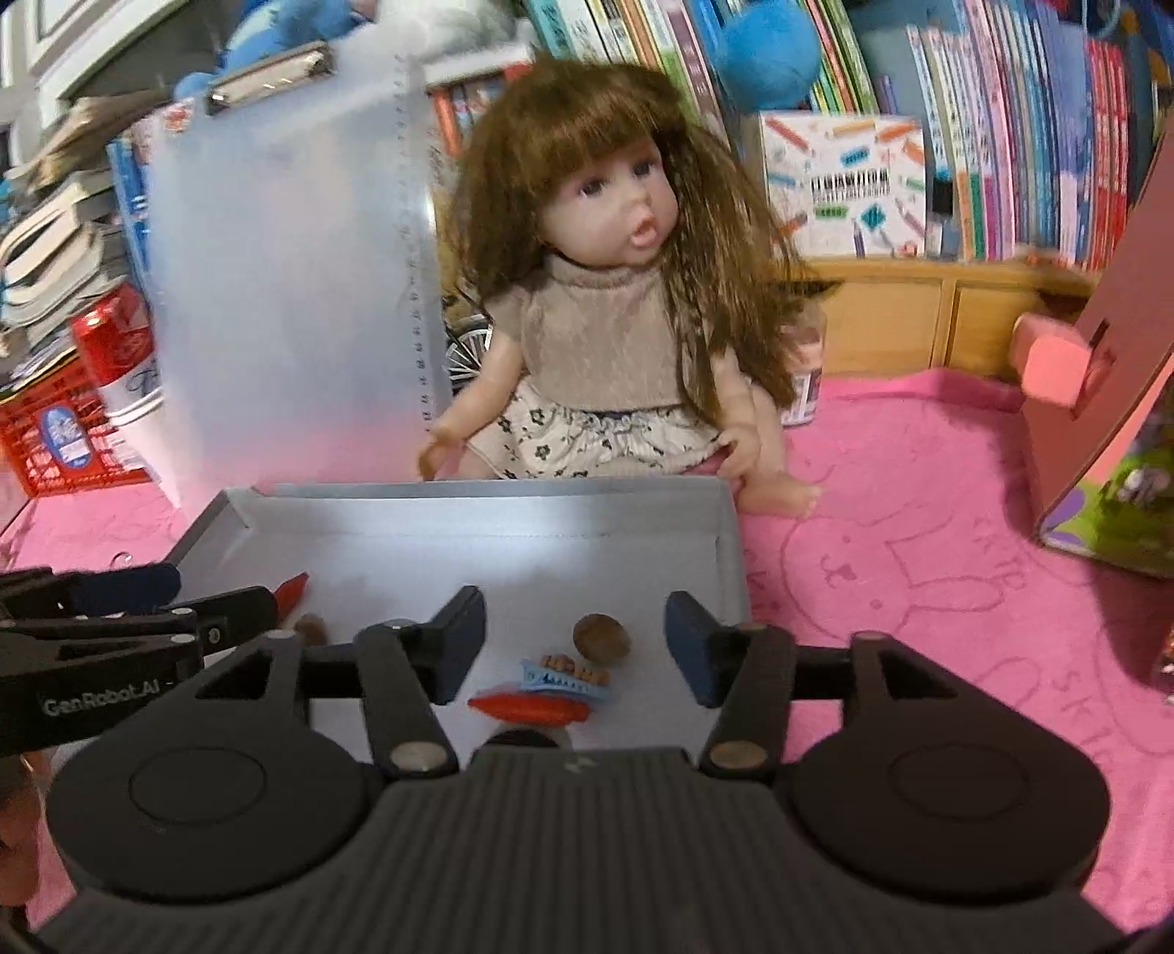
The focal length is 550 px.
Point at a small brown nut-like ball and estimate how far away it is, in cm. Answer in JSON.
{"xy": [601, 641], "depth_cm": 20.1}
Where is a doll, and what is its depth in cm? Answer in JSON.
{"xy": [613, 240], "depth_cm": 23.1}
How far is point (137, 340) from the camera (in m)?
0.281
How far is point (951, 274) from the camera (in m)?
0.295
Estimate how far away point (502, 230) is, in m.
0.240
